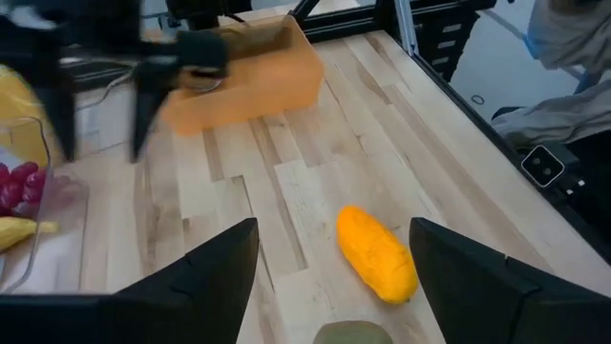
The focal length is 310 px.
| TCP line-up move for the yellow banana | Left: 34 centimetres, then down: 12 centimetres. |
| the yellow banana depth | 35 centimetres. |
